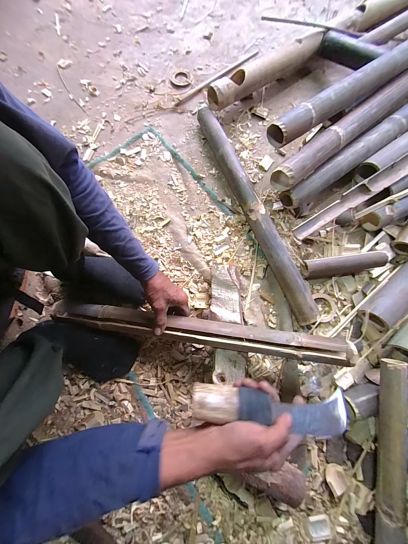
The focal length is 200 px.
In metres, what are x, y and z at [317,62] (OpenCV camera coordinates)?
(0.358, -0.666, 0.632)

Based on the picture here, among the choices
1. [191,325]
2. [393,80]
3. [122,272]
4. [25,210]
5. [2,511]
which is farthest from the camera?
[393,80]

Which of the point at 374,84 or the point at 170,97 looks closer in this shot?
the point at 374,84

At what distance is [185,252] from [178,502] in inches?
22.41

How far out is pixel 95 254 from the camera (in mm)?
524

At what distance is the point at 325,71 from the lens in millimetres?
650

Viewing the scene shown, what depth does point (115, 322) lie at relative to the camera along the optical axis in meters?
0.450

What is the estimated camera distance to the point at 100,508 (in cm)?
22.8

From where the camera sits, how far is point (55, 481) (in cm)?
23.0

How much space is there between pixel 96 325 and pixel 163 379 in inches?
8.07

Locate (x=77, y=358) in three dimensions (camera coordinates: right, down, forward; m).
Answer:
(-0.303, 0.207, 0.480)

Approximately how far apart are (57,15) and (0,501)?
121.8 centimetres

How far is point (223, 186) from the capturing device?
584 millimetres

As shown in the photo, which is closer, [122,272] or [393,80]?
[122,272]

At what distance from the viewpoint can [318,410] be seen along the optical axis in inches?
11.74

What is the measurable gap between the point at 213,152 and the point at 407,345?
699 millimetres

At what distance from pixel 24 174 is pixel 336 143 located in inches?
24.66

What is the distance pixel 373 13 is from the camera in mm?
634

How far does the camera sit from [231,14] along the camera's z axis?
0.692 meters

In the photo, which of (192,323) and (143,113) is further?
(143,113)

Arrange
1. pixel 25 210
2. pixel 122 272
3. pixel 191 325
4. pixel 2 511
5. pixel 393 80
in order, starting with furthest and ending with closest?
pixel 393 80, pixel 122 272, pixel 191 325, pixel 2 511, pixel 25 210

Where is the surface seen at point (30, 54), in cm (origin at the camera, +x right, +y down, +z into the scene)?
(-57.3, -71.8, 65.7)

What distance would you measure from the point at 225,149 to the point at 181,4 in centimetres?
63.5
